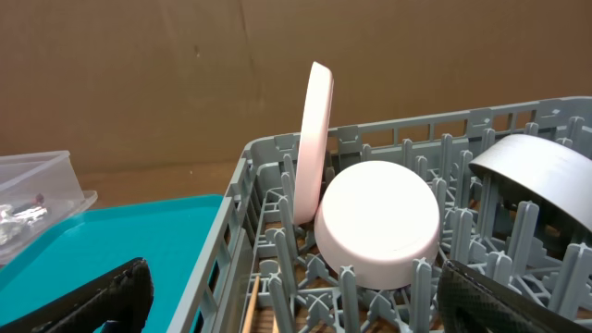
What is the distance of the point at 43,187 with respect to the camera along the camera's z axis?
488 millimetres

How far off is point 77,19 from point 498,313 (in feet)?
2.420

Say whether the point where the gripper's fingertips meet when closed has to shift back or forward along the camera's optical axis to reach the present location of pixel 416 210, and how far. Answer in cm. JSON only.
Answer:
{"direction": "forward", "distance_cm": 15.7}

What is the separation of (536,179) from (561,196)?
0.064ft

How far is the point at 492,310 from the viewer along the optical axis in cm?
7.0

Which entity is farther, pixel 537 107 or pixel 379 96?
pixel 379 96

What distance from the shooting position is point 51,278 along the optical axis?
0.391 m

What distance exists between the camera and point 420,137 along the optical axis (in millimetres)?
460

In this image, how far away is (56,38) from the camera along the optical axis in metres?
0.579

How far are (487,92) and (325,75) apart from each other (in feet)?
1.387

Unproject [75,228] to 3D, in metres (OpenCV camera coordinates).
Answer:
(-0.366, 0.106, 0.500)

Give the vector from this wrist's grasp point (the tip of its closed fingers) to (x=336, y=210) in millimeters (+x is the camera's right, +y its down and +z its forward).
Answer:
(38, 5, 170)

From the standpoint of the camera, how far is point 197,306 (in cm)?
20.4

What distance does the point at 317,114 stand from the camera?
276 mm

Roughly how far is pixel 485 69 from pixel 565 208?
39.3 centimetres

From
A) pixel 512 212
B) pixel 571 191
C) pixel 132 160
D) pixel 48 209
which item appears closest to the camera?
pixel 571 191

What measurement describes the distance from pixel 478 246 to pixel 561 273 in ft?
0.271

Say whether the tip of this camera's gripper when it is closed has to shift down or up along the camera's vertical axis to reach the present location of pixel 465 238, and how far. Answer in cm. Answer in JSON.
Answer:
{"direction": "down", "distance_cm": 2.8}

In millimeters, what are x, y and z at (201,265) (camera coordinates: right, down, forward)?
(-71, 77, 230)

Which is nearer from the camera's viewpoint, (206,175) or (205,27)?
(205,27)

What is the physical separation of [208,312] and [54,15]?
645 millimetres

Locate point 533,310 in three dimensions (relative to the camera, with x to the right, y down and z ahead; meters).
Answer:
(0.051, 0.031, 0.063)

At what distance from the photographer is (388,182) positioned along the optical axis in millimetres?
269

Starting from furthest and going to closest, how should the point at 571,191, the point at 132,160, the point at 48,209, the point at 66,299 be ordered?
the point at 132,160, the point at 48,209, the point at 571,191, the point at 66,299

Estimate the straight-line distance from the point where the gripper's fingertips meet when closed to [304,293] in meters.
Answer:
0.220

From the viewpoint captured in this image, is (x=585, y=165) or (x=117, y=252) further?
(x=117, y=252)

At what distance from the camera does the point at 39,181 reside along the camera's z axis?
48.2cm
